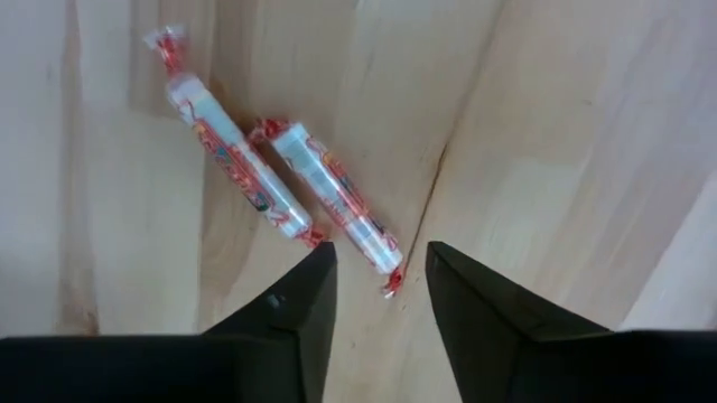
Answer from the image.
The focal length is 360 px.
Taking depth into account, what's the distance between pixel (503,292) and pixel (454,141)?
A. 21 mm B. 37 mm C. 116 mm D. 65 mm
-> D. 65 mm
Tell me if pixel (65,305) is beyond 120 mm from the camera.
A. No B. Yes
-> B. Yes
From where this photo was taken, how far away is pixel (660,76)?
A. 13 mm B. 55 mm C. 115 mm D. 26 mm
-> C. 115 mm
Give me the range from the camera to pixel (378,69).
A. 444 mm B. 286 mm C. 118 mm D. 184 mm
-> C. 118 mm
How much further from the camera does pixel (704,214) appear to be than pixel (503,292)?
A. 27 mm B. 6 mm C. 57 mm D. 12 mm
-> C. 57 mm
Report the depth value at pixel (318,237).
A. 63 mm B. 29 mm C. 289 mm D. 135 mm
-> D. 135 mm
depth of pixel (454,141)
A. 67 mm B. 125 mm
-> B. 125 mm
